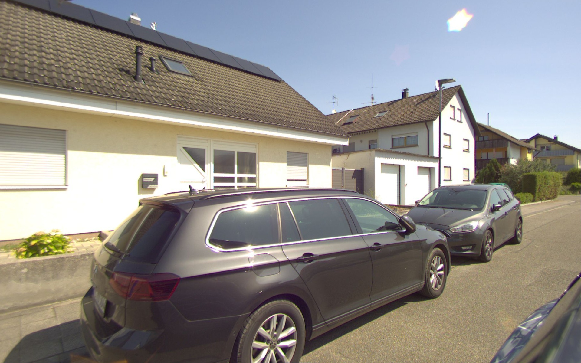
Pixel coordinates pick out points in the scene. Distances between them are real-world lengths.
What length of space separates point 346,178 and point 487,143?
42.1 m

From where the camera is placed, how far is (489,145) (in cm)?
4489

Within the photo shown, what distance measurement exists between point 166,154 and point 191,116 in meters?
1.22

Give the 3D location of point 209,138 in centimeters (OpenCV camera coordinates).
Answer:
(-232, -115, 909)

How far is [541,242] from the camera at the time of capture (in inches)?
297

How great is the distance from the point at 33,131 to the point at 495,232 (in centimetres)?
977

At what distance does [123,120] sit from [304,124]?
235 inches

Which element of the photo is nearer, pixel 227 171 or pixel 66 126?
pixel 66 126

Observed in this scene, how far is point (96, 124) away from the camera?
7.08 meters

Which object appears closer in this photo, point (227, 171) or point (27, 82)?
point (27, 82)

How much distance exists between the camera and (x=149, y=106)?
733cm

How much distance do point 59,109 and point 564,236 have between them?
13.1 meters

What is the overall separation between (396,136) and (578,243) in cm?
2095

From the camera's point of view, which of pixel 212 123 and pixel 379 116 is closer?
pixel 212 123

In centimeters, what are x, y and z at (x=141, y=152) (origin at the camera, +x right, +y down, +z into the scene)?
(-373, -62, 771)

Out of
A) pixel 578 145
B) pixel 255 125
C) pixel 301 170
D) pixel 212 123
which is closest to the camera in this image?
pixel 212 123

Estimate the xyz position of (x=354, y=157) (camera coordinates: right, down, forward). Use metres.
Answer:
(3.37, -1.00, 14.94)

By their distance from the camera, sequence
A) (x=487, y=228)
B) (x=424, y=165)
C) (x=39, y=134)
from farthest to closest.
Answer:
1. (x=424, y=165)
2. (x=39, y=134)
3. (x=487, y=228)

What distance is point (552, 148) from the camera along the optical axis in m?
67.2

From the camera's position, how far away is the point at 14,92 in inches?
225

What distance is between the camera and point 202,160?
29.4ft

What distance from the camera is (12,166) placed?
614cm

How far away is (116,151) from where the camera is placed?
24.1 feet
